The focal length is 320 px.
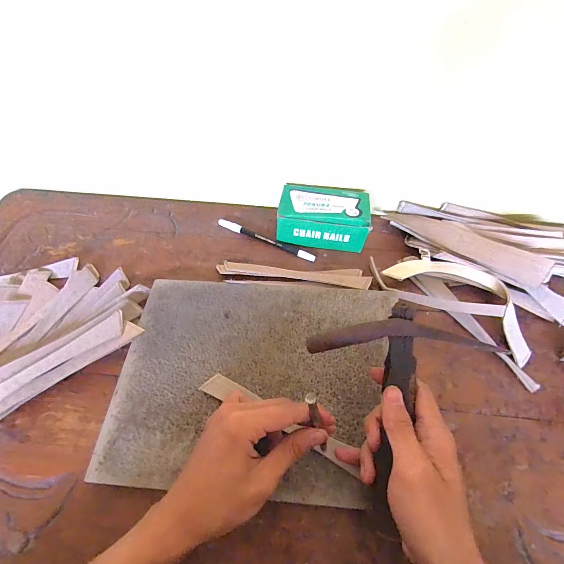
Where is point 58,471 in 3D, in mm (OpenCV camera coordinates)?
(-201, 171, 293)

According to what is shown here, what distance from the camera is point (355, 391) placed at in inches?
12.82

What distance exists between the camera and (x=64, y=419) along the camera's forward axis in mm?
317

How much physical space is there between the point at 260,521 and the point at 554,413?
30.9 centimetres

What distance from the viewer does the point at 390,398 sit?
0.822 feet

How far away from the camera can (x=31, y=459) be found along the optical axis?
29.8 centimetres

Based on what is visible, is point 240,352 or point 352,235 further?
point 352,235

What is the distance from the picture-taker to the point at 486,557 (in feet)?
0.875

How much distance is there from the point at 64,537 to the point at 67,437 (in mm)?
78

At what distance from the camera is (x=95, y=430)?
311 mm

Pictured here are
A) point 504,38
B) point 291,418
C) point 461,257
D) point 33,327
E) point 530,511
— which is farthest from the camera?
point 504,38

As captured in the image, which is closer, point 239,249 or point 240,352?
point 240,352

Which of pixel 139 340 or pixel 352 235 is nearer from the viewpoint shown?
pixel 139 340

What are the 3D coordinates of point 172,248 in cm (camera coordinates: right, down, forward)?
(-15.0, -4.6, 44.5)

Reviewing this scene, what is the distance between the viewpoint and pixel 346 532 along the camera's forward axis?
0.273 m

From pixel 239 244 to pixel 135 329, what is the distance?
174mm

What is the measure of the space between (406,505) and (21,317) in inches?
16.70

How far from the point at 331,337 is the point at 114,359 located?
0.242 meters

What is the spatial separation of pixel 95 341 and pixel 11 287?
0.148 metres

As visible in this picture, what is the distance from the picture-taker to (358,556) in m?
0.265

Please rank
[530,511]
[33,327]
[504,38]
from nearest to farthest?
1. [530,511]
2. [33,327]
3. [504,38]

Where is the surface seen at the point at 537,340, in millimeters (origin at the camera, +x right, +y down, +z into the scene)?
(298, 68, 379)

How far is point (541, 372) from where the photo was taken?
358 millimetres
